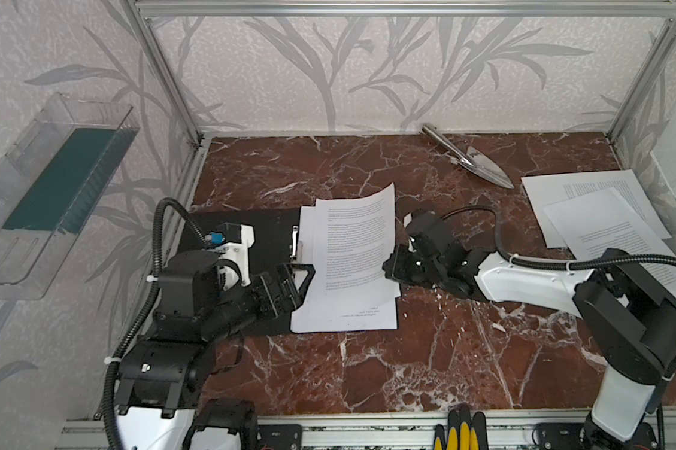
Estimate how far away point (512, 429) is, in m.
0.789
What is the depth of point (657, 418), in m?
0.761
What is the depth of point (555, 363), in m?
0.849
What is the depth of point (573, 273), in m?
0.537
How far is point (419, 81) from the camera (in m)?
1.151
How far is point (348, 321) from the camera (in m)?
0.898
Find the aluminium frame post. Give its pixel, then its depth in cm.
(183, 110), 117.4 cm
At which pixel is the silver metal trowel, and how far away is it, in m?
(470, 158), 1.176 m
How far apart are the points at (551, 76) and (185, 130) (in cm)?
100.3
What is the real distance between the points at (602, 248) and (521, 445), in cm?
47.1
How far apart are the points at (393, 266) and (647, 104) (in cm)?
82.8
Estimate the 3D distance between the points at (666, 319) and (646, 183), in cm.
75.6
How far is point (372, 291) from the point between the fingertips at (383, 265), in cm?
6.9
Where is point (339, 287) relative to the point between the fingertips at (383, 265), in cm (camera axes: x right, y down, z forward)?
-9.4, 5.1, 2.7
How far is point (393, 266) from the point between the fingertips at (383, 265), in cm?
11.1
